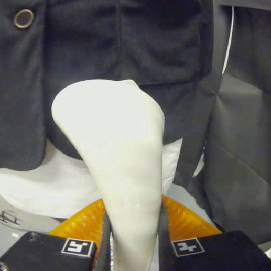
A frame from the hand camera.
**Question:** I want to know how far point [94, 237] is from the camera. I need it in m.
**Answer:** Approx. 0.079 m.

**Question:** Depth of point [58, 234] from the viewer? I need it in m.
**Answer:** Approx. 0.076 m.

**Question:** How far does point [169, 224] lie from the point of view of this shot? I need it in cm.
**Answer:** Approx. 9.5 cm.

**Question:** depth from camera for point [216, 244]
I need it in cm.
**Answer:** Approx. 6.1 cm.

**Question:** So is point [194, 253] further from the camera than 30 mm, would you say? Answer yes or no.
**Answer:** Yes.

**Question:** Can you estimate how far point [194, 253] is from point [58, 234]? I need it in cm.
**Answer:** Approx. 7.4 cm.

